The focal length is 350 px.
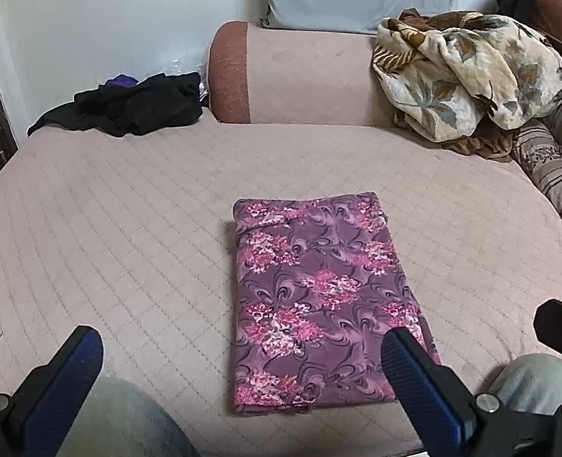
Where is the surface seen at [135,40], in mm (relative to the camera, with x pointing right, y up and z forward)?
(-442, 597, 900)

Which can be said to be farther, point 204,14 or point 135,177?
point 204,14

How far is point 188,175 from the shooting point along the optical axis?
62.1cm

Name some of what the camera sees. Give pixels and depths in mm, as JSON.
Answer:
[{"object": "quilted pink sofa seat", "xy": [133, 212], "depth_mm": 534}, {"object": "folded floral cloth", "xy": [323, 296], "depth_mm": 379}]

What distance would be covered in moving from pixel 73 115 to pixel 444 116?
0.927 metres

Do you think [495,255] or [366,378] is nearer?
[366,378]

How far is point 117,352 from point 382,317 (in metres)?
0.302

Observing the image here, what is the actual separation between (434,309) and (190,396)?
0.317m

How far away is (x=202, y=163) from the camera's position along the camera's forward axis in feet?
2.146

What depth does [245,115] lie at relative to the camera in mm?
822

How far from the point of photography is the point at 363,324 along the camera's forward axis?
1.155 ft

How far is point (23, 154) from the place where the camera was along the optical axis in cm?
68.0

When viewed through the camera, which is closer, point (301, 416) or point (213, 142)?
point (301, 416)

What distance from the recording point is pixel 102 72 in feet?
3.119

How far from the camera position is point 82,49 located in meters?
0.884

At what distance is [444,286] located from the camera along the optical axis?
1.455 ft

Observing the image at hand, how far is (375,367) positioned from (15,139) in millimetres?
1332

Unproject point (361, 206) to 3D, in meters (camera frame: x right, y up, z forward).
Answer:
(0.116, 0.031, 0.487)
